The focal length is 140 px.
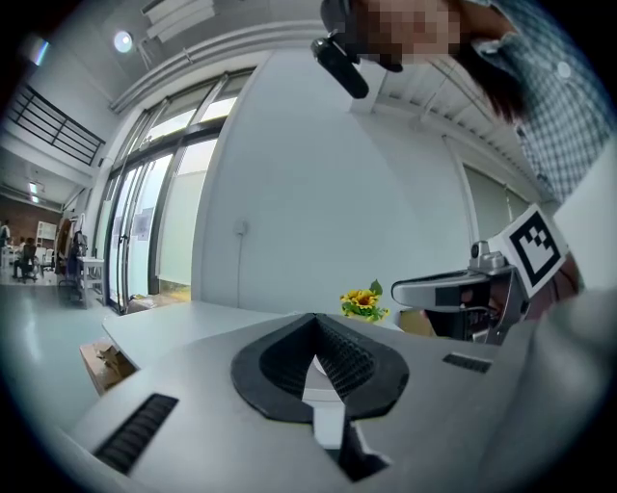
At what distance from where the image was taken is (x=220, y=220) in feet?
2.985

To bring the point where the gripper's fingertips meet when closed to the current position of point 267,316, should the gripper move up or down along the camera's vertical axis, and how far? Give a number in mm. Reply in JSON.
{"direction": "down", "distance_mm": 310}

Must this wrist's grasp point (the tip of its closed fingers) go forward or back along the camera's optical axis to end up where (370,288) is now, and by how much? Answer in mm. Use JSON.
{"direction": "forward", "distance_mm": 473}

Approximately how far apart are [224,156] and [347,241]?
1170 mm

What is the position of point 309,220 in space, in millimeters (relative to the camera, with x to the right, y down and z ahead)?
(-8, -155, 909)

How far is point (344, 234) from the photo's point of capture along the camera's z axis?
2.952 feet

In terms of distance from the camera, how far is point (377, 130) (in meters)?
1.005

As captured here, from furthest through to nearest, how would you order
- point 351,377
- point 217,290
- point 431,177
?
point 431,177
point 217,290
point 351,377

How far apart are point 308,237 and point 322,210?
197 millimetres

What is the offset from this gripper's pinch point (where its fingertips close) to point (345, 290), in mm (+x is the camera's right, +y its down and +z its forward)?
(203, 223, 748)

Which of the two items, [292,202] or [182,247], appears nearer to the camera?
[292,202]

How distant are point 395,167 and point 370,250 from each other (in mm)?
711

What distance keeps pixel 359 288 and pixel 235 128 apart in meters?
1.644

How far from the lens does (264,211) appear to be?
3.008 ft

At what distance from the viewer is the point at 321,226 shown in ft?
2.967

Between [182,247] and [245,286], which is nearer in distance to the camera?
[245,286]

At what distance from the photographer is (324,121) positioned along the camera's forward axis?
1.005m

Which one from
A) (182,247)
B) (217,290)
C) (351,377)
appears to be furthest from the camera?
(182,247)

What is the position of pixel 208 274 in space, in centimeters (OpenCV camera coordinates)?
(-70.0, 20.2, 86.4)

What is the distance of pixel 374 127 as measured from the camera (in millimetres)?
1008

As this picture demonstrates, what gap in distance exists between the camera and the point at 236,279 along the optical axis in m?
0.865

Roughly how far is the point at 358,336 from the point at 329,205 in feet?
2.981

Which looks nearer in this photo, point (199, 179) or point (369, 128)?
point (369, 128)

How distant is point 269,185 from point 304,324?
39.66 inches

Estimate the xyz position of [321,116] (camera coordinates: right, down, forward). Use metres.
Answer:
(0.088, -1.112, 1.012)

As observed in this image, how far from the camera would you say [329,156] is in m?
0.964

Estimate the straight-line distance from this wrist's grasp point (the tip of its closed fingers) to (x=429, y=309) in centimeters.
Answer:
12.3
